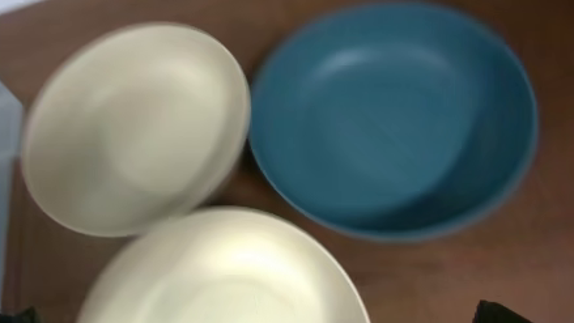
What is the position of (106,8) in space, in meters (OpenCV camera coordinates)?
(-0.209, -0.177, 0.476)

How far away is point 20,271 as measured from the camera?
13.77 inches

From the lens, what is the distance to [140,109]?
403 millimetres

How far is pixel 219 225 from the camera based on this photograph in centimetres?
30.1

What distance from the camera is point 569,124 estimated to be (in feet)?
1.12

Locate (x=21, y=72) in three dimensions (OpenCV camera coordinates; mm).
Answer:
(-299, -100, 452)

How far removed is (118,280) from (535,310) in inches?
11.22

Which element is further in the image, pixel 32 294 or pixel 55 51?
pixel 55 51

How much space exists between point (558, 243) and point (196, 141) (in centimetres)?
28.8

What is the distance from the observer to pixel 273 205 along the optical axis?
0.35 meters

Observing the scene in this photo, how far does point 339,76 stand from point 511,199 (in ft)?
0.55

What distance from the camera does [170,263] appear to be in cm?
31.1

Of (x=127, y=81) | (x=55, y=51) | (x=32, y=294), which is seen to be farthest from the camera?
(x=55, y=51)

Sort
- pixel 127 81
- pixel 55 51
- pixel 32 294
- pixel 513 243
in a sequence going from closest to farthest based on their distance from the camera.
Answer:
pixel 513 243 → pixel 32 294 → pixel 127 81 → pixel 55 51

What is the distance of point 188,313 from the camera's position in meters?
0.31

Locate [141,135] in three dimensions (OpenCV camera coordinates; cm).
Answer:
(-13.8, -2.5, 39.1)

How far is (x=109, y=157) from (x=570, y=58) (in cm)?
40.5

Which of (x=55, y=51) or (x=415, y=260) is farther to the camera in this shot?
(x=55, y=51)

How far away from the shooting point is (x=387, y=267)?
1.030 ft

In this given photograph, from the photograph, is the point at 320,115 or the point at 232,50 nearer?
the point at 320,115

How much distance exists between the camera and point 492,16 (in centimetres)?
39.6

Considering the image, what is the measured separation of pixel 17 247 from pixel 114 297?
5.42 inches

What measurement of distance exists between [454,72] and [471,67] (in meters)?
0.01
